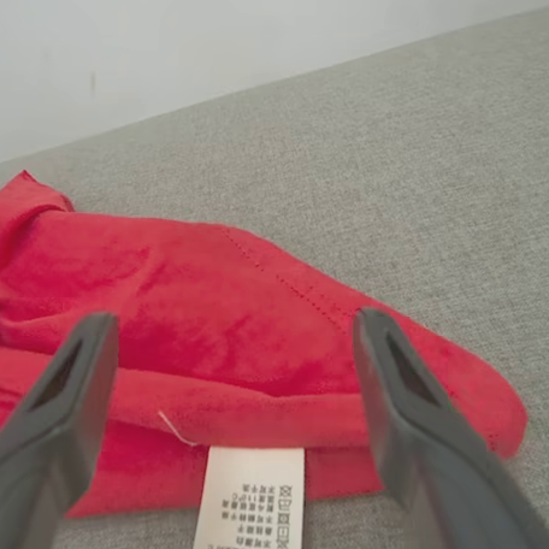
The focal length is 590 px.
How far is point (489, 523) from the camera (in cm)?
6.9
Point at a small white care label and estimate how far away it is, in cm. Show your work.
Pixel: (248, 513)
Opposite edges: (199, 511), (302, 517)
Size in the image = sqrt((302 - 199)^2 + (517 - 511)^2) = 103 px
Real size ≈ 2.7 cm
Depth = focal length * real size / size in the image = 590 * 2.7 / 103 = 15.5 cm
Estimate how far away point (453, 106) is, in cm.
30.7
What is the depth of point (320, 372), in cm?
18.3
